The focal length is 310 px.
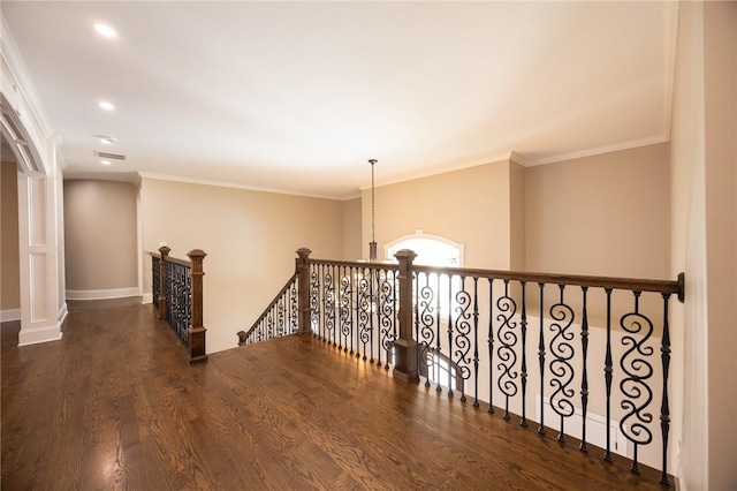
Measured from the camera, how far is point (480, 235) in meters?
5.07

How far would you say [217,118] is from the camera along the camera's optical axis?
3439 millimetres

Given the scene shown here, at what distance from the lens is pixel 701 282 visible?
3.56 feet

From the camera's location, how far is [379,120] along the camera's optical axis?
3.53 meters

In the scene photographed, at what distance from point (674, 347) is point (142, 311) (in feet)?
23.8

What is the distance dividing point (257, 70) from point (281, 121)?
1.01 m

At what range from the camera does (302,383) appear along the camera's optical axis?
2639mm

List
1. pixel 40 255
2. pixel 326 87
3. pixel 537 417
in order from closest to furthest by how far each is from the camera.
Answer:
pixel 326 87 < pixel 40 255 < pixel 537 417

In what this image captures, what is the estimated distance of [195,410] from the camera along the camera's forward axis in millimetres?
2207

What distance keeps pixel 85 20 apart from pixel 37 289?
11.5 ft

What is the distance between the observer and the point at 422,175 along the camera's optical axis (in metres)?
5.95

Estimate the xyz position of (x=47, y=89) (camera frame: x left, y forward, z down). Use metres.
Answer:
(2.95, 2.81, -1.44)

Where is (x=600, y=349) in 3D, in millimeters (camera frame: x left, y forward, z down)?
(-3025, 3986, 1359)

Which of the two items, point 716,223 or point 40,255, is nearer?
point 716,223

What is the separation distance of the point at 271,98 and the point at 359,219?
5728 millimetres

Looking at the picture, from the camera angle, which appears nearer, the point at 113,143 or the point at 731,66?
the point at 731,66

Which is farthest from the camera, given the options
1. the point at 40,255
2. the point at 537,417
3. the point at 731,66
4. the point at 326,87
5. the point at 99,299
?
the point at 99,299

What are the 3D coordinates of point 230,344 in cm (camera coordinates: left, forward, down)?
(306, 679, 219)

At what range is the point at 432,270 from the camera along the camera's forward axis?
8.59 ft

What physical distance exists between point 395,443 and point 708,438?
1.39 metres

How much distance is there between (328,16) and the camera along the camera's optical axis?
6.41 ft

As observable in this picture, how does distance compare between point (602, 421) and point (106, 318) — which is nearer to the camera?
point (602, 421)

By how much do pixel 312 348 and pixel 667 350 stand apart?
9.81ft
